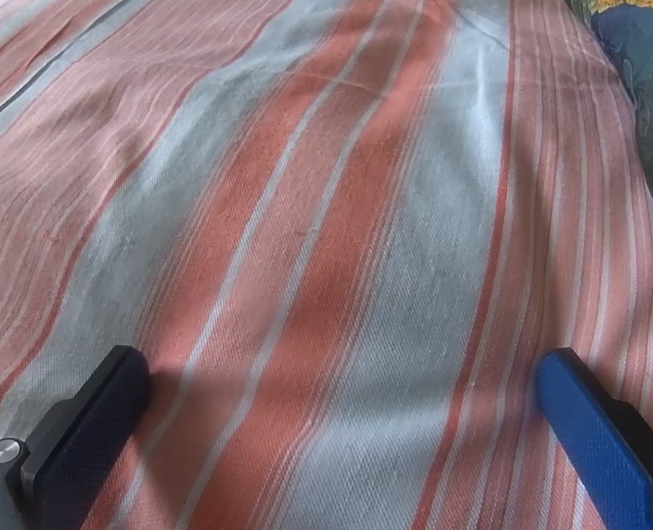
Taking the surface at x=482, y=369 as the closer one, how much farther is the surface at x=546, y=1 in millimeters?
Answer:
100
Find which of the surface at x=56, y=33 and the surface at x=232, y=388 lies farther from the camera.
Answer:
surface at x=56, y=33
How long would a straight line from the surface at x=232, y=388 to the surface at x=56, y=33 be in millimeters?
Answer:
245
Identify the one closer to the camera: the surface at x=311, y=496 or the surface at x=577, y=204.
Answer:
surface at x=311, y=496
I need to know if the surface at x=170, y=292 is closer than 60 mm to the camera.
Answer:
No
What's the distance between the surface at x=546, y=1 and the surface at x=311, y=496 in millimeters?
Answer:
253
